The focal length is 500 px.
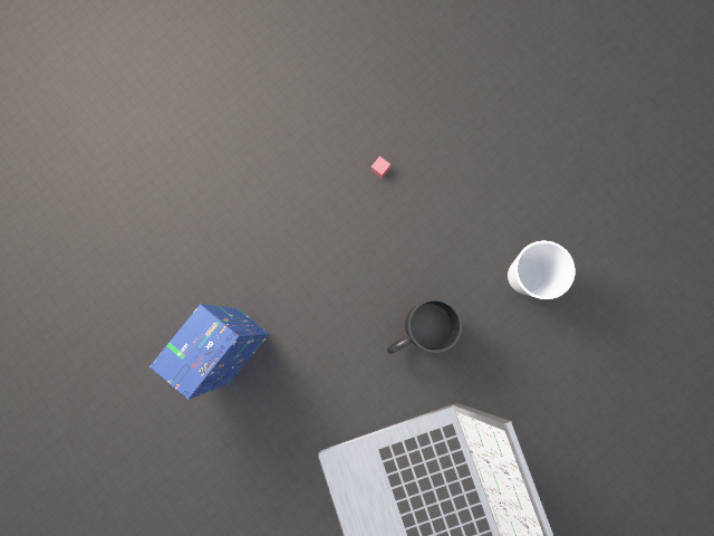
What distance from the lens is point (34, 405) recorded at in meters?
0.75

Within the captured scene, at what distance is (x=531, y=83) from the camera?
77.2 cm

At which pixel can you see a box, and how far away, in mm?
[209,350], 580 mm

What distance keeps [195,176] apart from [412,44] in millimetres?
397

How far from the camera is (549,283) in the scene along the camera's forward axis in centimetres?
71.0

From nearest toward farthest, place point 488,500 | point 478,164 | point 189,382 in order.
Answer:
point 189,382 < point 488,500 < point 478,164

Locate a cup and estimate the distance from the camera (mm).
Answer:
[542, 270], 735 mm

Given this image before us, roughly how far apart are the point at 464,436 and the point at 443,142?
432 millimetres

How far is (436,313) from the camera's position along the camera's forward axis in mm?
735

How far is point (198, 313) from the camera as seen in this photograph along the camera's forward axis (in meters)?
0.59

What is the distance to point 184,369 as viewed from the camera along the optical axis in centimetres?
57.9

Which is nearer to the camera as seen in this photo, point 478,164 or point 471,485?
point 471,485

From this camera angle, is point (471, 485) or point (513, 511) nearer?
point (513, 511)

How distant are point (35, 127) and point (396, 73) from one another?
581 millimetres

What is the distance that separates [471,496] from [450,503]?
0.03 m

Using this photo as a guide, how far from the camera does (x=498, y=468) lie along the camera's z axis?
59.6cm

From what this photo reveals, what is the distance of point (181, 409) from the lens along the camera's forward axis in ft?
2.42

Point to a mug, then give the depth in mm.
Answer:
[431, 327], 733 mm

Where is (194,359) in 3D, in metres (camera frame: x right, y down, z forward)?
(-0.188, 0.105, 0.580)

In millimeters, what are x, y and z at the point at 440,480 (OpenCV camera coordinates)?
(116, 296, 699)
